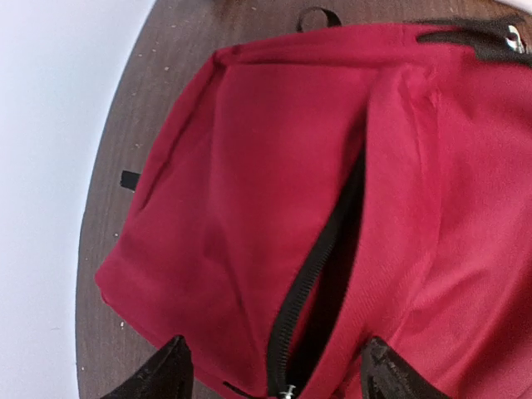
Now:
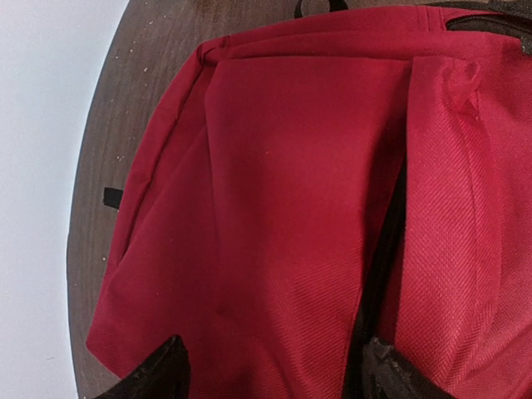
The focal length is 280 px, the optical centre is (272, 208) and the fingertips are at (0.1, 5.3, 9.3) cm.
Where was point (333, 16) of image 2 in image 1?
[325, 32]
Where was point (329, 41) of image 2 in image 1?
[319, 52]
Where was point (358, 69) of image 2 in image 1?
[339, 75]
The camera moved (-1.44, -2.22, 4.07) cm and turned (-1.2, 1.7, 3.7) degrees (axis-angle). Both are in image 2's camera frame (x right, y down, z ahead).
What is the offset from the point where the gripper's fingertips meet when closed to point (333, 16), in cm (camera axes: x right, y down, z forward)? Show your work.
Same point in image 1: (325, 32)
Lens distortion: too large to triangulate
Depth: about 16.9 cm
Right of the camera: about 4.5 cm
Down from the camera: about -14.1 cm
Offset = (right, down, depth) - fingertips = (4.5, -14.1, 16.9) - (0.1, 5.3, 9.3) = (4.4, -19.4, 7.6) cm
Between the fingers? no
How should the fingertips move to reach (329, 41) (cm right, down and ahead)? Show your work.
Same point in image 1: (319, 52)
Lens distortion: too large to triangulate
Depth: about 16.1 cm
Right of the camera: about 3.8 cm
Down from the camera: about -11.1 cm
Offset = (right, down, depth) - fingertips = (3.8, -11.1, 16.1) - (0.1, 5.3, 9.3) = (3.7, -16.4, 6.8) cm
Between the fingers? no
